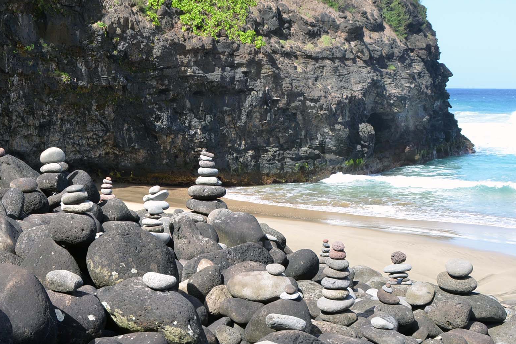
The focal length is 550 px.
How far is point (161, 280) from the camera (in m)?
4.13
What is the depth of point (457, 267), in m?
5.95
